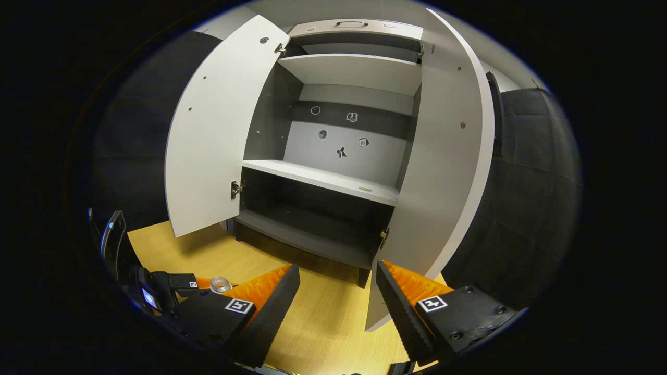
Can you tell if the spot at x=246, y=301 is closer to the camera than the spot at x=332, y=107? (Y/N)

Y

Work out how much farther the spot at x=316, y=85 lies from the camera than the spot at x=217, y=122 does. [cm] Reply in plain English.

Looks like 29.8 cm.

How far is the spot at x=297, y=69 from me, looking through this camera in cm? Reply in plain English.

The camera is 47.8 cm from the spot at x=297, y=69.

